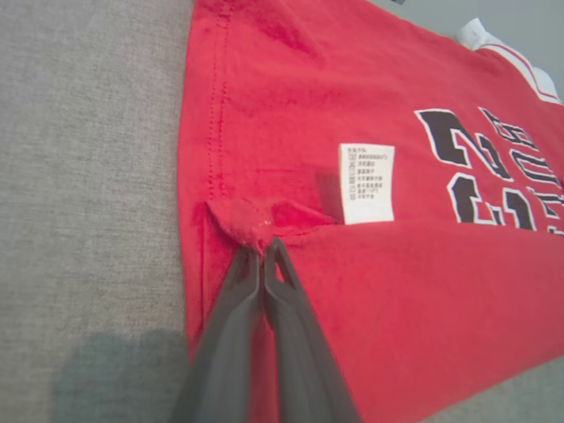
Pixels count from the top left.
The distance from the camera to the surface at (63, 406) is 7.4 cm.
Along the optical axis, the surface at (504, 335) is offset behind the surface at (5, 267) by 6.0 cm.
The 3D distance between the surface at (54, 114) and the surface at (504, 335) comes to 22.2 cm.
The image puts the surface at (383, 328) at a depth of 11.5 cm.
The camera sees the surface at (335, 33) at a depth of 18.8 cm.
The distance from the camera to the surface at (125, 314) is 8.9 cm.
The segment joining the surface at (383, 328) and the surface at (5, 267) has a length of 13.3 cm.
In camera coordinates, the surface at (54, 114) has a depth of 10.4 cm.
